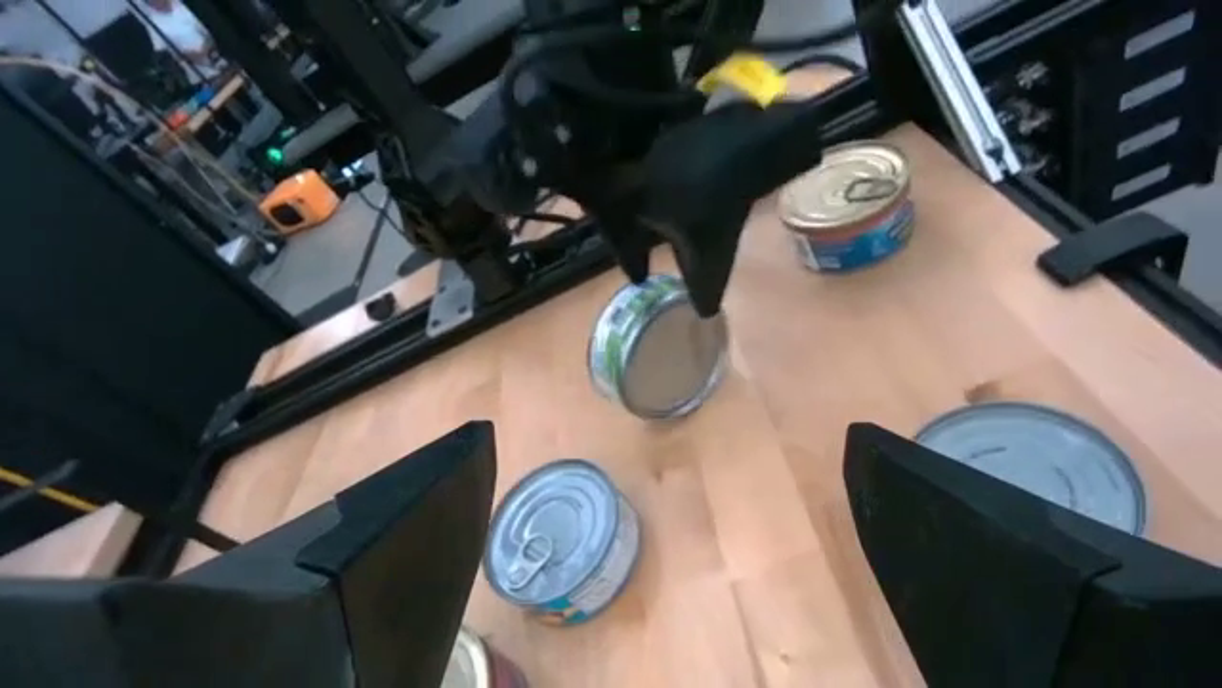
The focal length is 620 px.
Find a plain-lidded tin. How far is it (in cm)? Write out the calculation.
Pixel: (566, 526)
Edges: (507, 599), (617, 489)
Size in pixels = sqrt((617 - 507)**2 + (599 - 489)**2) = 156 px
Actual size ~ 8.1 cm
Depth = focal length * actual size / size in pixels = 620 * 8.1 / 156 = 32.2 cm
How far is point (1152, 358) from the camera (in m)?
0.281
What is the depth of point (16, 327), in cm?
136.2
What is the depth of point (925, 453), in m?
0.089
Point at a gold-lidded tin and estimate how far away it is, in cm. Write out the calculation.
Pixel: (846, 203)
Edges: (779, 212), (909, 201)
Size in pixels = sqrt((909 - 779)**2 + (212 - 201)**2) = 130 px
Actual size ~ 7.8 cm
Depth = focal length * actual size / size in pixels = 620 * 7.8 / 130 = 37.2 cm
